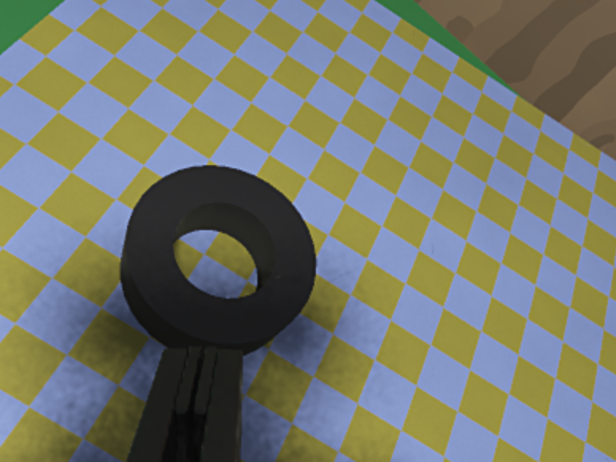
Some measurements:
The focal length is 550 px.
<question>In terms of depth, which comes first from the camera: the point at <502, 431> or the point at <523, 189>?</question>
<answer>Pretty sure it's the point at <502, 431>.</answer>
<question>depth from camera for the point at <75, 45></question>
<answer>The point at <75, 45> sits about 0.202 m away.</answer>
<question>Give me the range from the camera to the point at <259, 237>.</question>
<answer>Looks like 0.180 m.</answer>
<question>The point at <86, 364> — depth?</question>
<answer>0.152 m.</answer>
